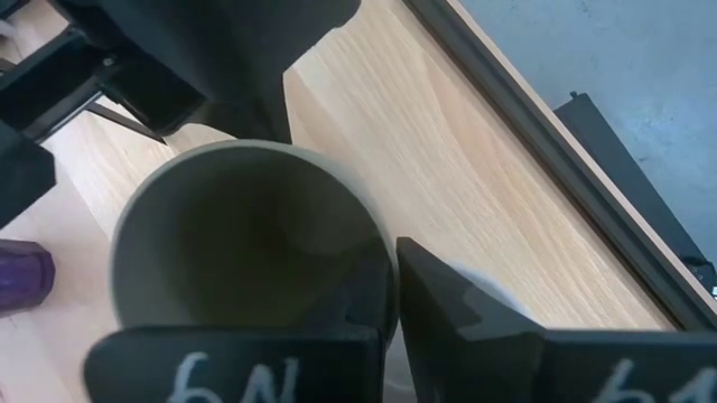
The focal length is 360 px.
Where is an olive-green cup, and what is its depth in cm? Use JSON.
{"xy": [252, 246], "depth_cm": 16.9}
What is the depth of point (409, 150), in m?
0.27
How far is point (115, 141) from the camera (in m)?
0.33
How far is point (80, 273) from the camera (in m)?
0.32
